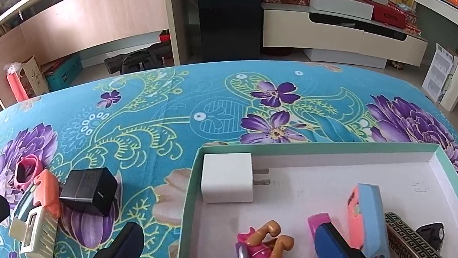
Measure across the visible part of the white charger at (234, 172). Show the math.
Actual size: about 4.3 cm
Edge pixels: (234, 153), (235, 202)
Apparent size = sqrt((235 - 234)^2 + (202 - 153)^2) = 49 px
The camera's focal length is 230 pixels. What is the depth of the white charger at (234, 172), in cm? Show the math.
Distance from the camera = focal length * actual size / apparent size = 230 * 4.3 / 49 = 20.2 cm
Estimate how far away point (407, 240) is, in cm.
12.1
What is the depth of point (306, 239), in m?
0.17
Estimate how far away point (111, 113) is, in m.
0.28
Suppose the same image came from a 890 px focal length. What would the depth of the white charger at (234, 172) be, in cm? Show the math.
Distance from the camera = focal length * actual size / apparent size = 890 * 4.3 / 49 = 78.1 cm
